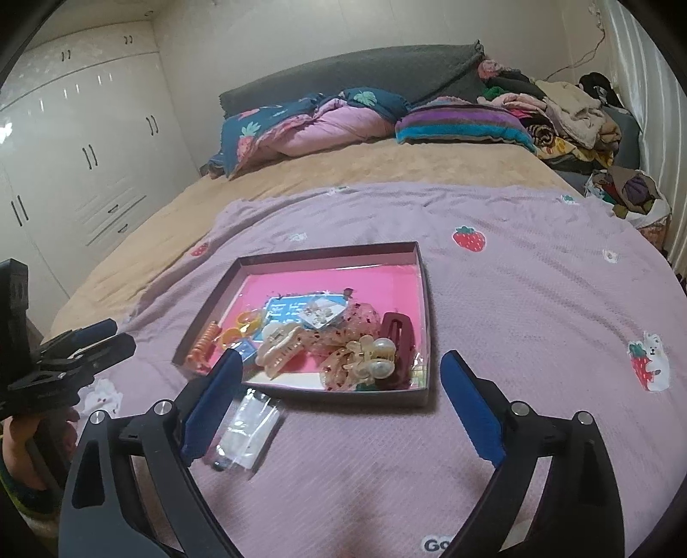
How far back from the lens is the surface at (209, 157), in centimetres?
The depth is 230.5 centimetres.

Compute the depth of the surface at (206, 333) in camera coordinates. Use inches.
Close to 13.0 inches.

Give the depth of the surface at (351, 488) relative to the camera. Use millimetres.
Estimated at 172 millimetres.

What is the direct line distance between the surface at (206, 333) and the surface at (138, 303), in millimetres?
I'd say 245 millimetres.

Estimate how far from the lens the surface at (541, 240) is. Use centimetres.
Estimated at 34.5 centimetres.

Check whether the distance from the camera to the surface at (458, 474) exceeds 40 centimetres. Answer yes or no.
no

